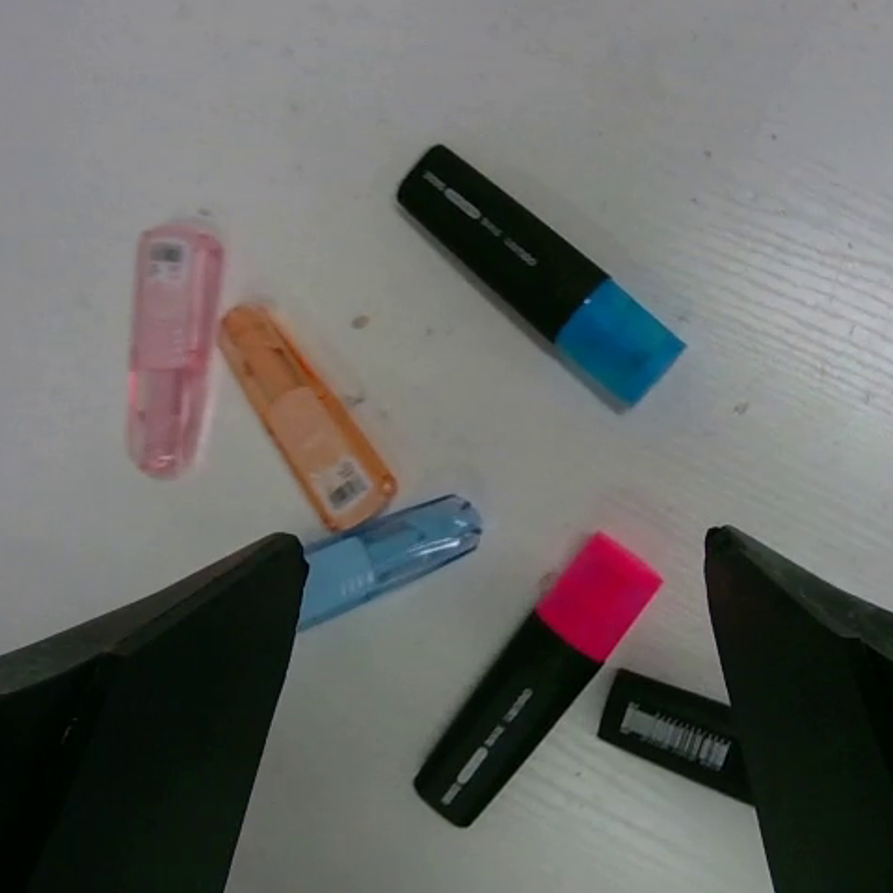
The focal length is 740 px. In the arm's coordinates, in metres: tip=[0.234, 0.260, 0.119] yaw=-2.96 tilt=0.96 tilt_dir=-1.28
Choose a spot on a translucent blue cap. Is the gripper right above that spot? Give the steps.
Translucent blue cap: pixel (613, 339)
Going straight down, the gripper lands at: (556, 531)
Offset right in the image ~ 0.021 m
Offset up in the image ~ 0.058 m
Image right, in the arm's axes = (cos(yaw), sin(yaw)) = (cos(-2.96), sin(-2.96)) = (-0.984, -0.181)
Image up, in the arm's axes = (-sin(yaw), cos(yaw)) = (0.181, -0.984)
Move = offset right * image right + offset up * image up = 0.021 * (-0.984, -0.181) + 0.058 * (0.181, -0.984) = (-0.010, -0.061) m
New position = tip + move = (0.234, 0.260) + (-0.010, -0.061) = (0.224, 0.199) m
Length of the move = sqrt((-0.010)**2 + (-0.061)**2) = 0.062 m
Lined up (within 0.02 m)? 0.062 >= 0.02, so no
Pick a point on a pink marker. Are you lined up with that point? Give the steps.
Pink marker: pixel (601, 594)
Going straight down, the gripper lands at: (556, 531)
Offset right in the image ~ 0.016 m
Offset up in the image ~ -0.019 m
Image right, in the arm's axes = (cos(yaw), sin(yaw)) = (cos(-2.96), sin(-2.96)) = (-0.984, -0.181)
Image up, in the arm's axes = (-sin(yaw), cos(yaw)) = (0.181, -0.984)
Move = offset right * image right + offset up * image up = 0.016 * (-0.984, -0.181) + (-0.019) * (0.181, -0.984) = (-0.019, 0.016) m
New position = tip + move = (0.234, 0.260) + (-0.019, 0.016) = (0.215, 0.276) m
Length of the move = sqrt((-0.019)**2 + 0.016**2) = 0.025 m
Lined up (within 0.02 m)? 0.025 >= 0.02, so no
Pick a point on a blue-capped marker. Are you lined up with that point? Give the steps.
Blue-capped marker: pixel (547, 279)
Going straight down, the gripper lands at: (556, 531)
Offset right in the image ~ 0.001 m
Offset up in the image ~ 0.077 m
Image right, in the arm's axes = (cos(yaw), sin(yaw)) = (cos(-2.96), sin(-2.96)) = (-0.984, -0.181)
Image up, in the arm's axes = (-sin(yaw), cos(yaw)) = (0.181, -0.984)
Move = offset right * image right + offset up * image up = 0.001 * (-0.984, -0.181) + 0.077 * (0.181, -0.984) = (0.013, -0.076) m
New position = tip + move = (0.234, 0.260) + (0.013, -0.076) = (0.247, 0.184) m
Length of the move = sqrt(0.013**2 + (-0.076)**2) = 0.077 m
Lined up (within 0.02 m)? 0.077 >= 0.02, so no
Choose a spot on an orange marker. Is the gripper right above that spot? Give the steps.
Orange marker: pixel (348, 484)
Going straight down, the gripper lands at: (556, 531)
Offset right in the image ~ -0.064 m
Offset up in the image ~ 0.016 m
Image right, in the arm's axes = (cos(yaw), sin(yaw)) = (cos(-2.96), sin(-2.96)) = (-0.984, -0.181)
Image up, in the arm's axes = (-sin(yaw), cos(yaw)) = (0.181, -0.984)
Move = offset right * image right + offset up * image up = -0.064 * (-0.984, -0.181) + 0.016 * (0.181, -0.984) = (0.066, -0.004) m
New position = tip + move = (0.234, 0.260) + (0.066, -0.004) = (0.300, 0.256) m
Length of the move = sqrt(0.066**2 + (-0.004)**2) = 0.066 m
Lined up (within 0.02 m)? 0.066 >= 0.02, so no
